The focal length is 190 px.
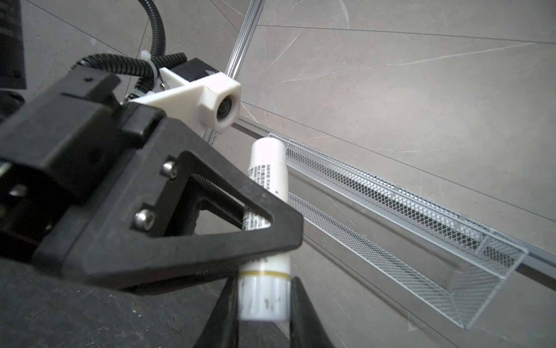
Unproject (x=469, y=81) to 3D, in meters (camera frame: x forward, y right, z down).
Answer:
(0.383, 0.401, -0.171)

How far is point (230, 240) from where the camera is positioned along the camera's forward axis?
7.9 centimetres

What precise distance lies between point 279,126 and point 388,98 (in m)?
0.292

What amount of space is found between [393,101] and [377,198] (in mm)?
216

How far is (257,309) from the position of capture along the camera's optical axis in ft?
0.255

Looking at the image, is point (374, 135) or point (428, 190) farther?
point (374, 135)

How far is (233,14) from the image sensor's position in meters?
0.675

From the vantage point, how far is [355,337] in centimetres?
44.0

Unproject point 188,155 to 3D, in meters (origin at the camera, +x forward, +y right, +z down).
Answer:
(0.090, -0.036, -0.008)

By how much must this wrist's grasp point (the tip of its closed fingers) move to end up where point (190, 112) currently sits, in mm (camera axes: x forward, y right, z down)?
(42, -52, -91)

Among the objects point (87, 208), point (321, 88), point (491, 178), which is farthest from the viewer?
point (321, 88)

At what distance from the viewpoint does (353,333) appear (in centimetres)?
44.3

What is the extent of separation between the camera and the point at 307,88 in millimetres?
579

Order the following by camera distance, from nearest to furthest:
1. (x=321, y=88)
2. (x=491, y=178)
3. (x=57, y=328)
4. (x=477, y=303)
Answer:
(x=477, y=303)
(x=57, y=328)
(x=491, y=178)
(x=321, y=88)

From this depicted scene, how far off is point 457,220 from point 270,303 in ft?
1.451

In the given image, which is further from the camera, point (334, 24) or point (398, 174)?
point (334, 24)

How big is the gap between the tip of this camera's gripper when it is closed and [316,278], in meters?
0.473

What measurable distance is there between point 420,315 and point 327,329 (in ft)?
0.658

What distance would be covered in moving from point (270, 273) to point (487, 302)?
363mm

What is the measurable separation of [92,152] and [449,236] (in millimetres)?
518

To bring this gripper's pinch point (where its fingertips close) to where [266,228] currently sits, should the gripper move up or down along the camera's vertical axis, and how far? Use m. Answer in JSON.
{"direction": "up", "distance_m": 0.028}

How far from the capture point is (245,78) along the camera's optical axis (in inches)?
28.34

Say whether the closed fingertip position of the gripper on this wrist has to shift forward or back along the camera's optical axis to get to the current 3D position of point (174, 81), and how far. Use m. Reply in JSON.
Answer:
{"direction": "forward", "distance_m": 0.041}

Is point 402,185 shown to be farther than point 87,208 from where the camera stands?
Yes

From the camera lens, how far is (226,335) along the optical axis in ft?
0.204

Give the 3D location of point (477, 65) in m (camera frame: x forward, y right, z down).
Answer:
(0.379, 0.412, -0.198)

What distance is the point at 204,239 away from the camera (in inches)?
2.99
